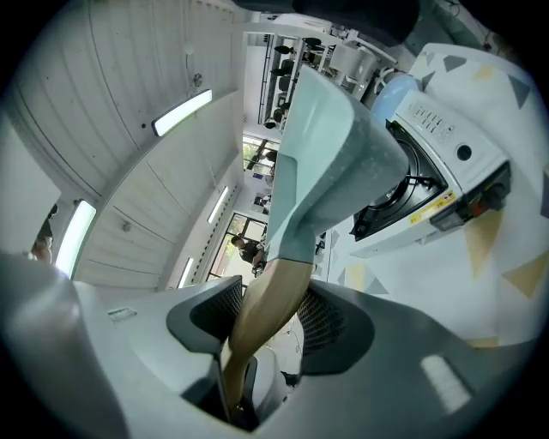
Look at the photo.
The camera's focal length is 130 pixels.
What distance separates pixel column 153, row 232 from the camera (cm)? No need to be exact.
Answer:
I'd say 176 centimeters.
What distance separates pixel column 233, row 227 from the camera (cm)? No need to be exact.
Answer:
I'd say 495 centimeters.
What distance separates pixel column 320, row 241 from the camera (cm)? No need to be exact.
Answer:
I'd say 233 centimeters.
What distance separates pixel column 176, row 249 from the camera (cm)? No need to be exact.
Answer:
I'd say 246 centimeters.
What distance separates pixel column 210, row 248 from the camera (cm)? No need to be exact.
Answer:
I'd say 444 centimeters.
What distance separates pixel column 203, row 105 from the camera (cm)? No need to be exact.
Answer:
I'd say 146 centimeters.
